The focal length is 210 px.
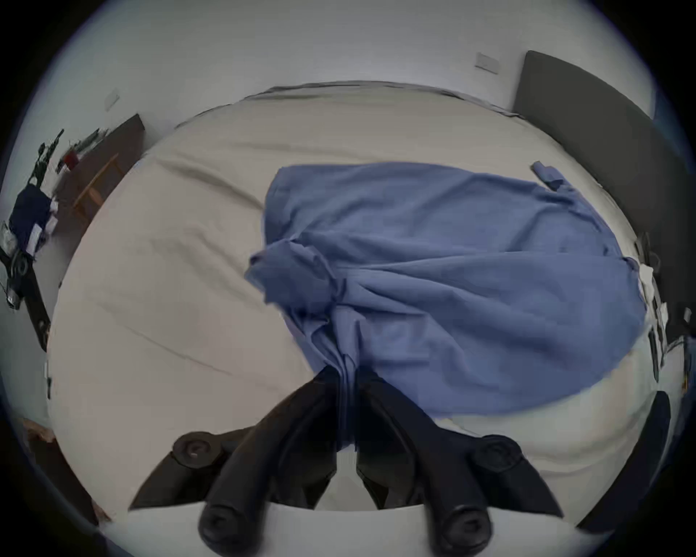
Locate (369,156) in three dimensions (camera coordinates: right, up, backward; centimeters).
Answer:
(3.2, 18.3, -27.2)

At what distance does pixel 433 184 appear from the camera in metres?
0.223

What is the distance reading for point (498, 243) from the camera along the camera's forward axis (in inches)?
7.33

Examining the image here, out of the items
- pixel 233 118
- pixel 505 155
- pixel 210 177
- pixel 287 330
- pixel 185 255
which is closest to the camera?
pixel 287 330

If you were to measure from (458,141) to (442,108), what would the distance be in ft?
1.309

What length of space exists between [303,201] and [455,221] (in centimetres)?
16.6

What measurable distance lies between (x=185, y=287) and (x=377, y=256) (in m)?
0.184

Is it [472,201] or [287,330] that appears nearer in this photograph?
[287,330]

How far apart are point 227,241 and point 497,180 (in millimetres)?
354

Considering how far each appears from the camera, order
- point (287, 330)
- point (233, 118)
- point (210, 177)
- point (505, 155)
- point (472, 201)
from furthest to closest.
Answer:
point (233, 118) > point (505, 155) > point (210, 177) > point (472, 201) > point (287, 330)

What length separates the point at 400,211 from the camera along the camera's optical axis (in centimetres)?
20.4

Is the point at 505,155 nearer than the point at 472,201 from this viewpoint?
No

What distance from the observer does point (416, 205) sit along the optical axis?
0.209 m

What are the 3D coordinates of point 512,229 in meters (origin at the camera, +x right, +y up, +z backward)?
(0.203, 0.062, -0.197)

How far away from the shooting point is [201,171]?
26.9 cm

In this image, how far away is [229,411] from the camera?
0.361ft

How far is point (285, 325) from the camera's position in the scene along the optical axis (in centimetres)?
14.3

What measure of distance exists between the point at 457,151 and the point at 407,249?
30.0cm

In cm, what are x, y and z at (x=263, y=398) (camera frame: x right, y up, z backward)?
(-5.7, -8.1, -11.7)

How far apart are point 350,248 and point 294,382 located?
4.49 inches

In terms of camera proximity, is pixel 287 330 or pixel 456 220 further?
pixel 456 220

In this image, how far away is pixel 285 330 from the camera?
142 mm

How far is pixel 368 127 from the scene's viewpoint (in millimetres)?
345
